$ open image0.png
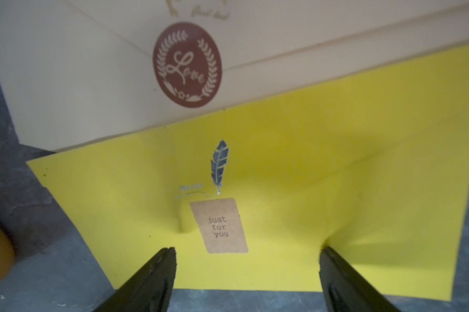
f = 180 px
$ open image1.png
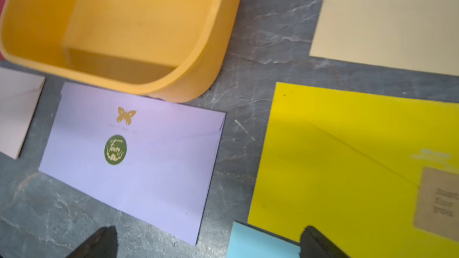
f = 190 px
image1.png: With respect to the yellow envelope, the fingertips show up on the left side of the frame.
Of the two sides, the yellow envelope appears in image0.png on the right.
